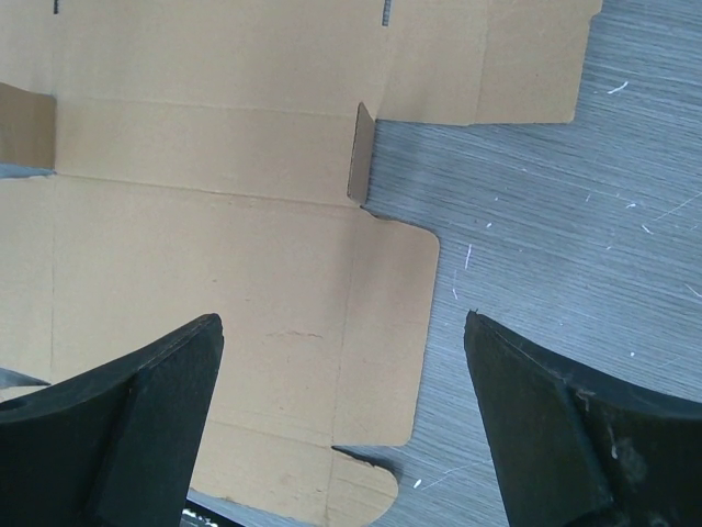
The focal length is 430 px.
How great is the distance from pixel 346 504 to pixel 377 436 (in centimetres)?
6.3

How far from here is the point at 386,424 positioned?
1.034 feet

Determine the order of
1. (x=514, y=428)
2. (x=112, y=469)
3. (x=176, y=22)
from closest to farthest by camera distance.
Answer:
1. (x=112, y=469)
2. (x=514, y=428)
3. (x=176, y=22)

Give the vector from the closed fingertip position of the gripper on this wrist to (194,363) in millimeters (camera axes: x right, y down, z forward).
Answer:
(-41, 9, -26)

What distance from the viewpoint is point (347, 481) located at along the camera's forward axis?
0.327 metres

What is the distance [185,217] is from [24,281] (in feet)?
0.537

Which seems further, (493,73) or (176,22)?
(176,22)

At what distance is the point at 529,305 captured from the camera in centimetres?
28.7

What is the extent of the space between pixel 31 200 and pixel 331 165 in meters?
0.256

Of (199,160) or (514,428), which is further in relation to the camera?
(199,160)

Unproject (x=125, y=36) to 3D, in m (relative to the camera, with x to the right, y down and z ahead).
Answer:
(-0.165, -0.174, 0.321)

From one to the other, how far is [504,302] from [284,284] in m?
0.155

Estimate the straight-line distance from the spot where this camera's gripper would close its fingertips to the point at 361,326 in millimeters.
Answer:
163

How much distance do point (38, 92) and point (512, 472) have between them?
0.416m

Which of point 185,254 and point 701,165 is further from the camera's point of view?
point 185,254

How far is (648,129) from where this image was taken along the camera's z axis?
262 millimetres

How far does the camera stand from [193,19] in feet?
1.014

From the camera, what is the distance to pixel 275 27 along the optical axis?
0.980 feet

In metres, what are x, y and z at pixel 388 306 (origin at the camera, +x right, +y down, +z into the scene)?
(0.031, 0.027, 0.305)

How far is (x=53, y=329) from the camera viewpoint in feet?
1.192

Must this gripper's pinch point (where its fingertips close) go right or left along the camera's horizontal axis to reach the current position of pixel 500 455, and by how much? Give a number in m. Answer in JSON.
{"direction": "right", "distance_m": 0.044}

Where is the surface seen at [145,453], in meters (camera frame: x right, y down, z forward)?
(-0.044, 0.041, 0.094)

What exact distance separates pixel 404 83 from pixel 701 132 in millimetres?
182

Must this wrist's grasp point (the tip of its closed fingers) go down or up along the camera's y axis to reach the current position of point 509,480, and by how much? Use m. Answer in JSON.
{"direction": "down", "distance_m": 0.036}

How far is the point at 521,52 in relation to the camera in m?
0.271

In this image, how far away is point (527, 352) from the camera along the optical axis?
0.339ft

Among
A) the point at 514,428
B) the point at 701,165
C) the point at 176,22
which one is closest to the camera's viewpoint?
the point at 514,428
